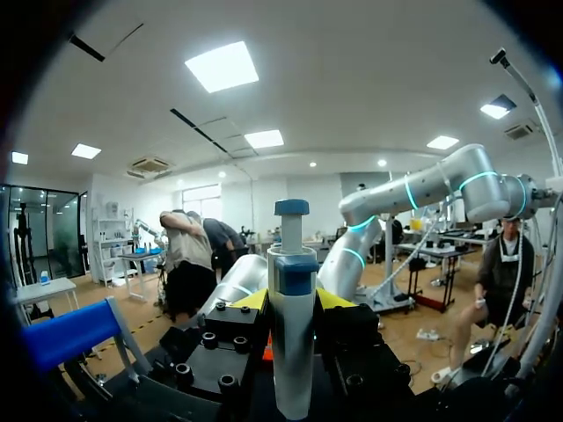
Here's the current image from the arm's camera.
### The spot at pixel (239, 163) is how far from the camera in meters? Return JSON.
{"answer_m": 3.90}

### Now find how far the spot at pixel (186, 155) is from the spot at pixel (401, 165). (in meters) Return JSON.
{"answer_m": 5.41}

### Does the spot at pixel (311, 104) fall at a range of less than 3 meters from the camera? Return JSON.
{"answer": true}

### Identify the one closer to the camera: the spot at pixel (175, 133) or the spot at pixel (186, 155). Return JSON.
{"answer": "spot at pixel (175, 133)"}

### Tell me the distance from the camera to the spot at pixel (423, 230). (in meters) Return JSON.
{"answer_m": 3.52}

### What distance is there between the spot at pixel (423, 230) and the spot at pixel (311, 104) in meters? Return JSON.
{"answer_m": 3.59}

### Nearer to camera: the spot at pixel (191, 105), or the spot at pixel (401, 165)? Return JSON.
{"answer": "spot at pixel (191, 105)"}

### In the actual world, the spot at pixel (239, 163) is how far from the spot at pixel (191, 105) in meters? Return JSON.
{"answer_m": 2.16}

